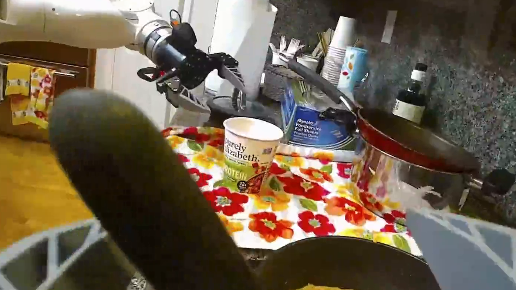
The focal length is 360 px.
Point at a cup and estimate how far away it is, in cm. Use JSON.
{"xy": [252, 139], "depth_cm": 50.6}
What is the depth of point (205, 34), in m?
1.635
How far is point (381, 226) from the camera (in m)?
0.513
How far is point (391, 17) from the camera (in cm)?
121.6
